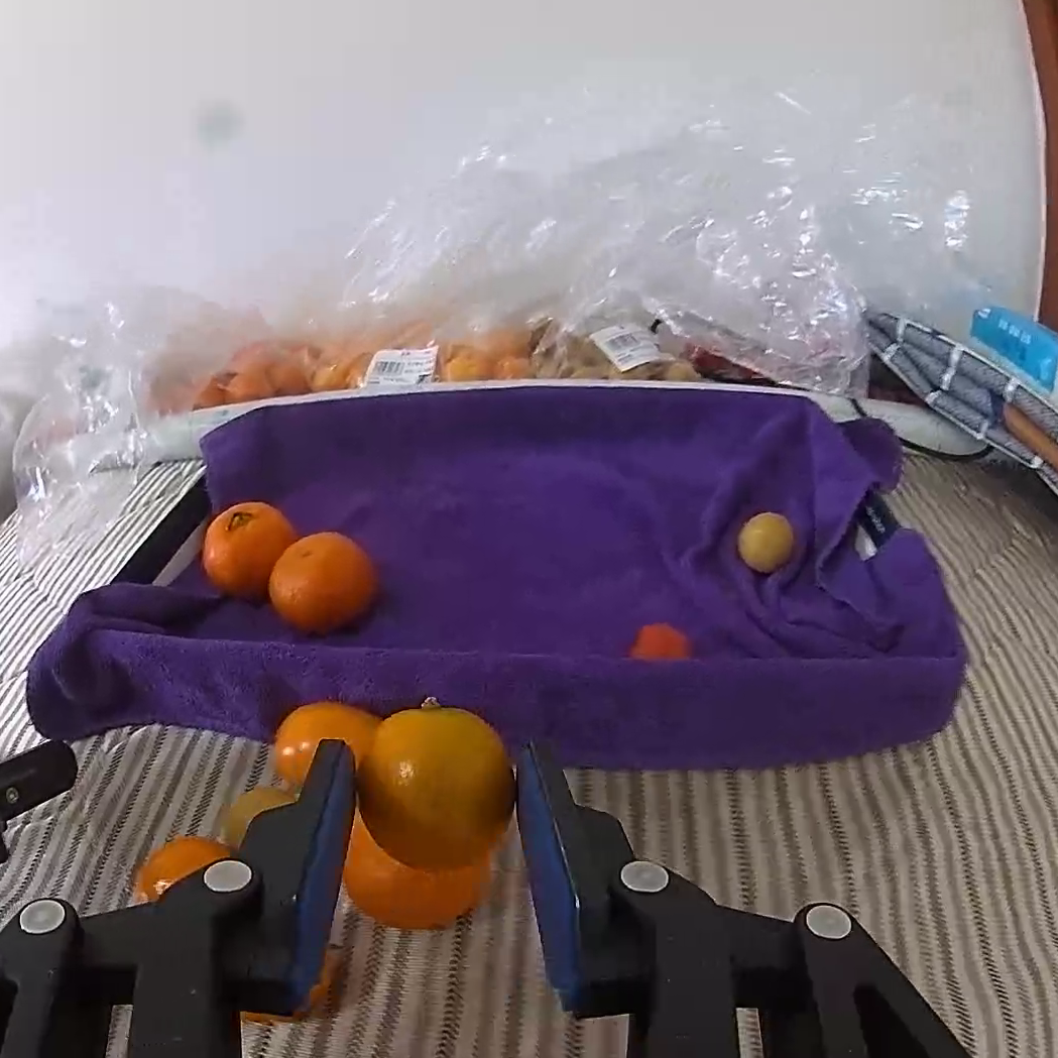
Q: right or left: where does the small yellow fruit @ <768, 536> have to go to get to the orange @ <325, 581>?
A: left
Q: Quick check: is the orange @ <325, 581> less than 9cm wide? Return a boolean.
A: True
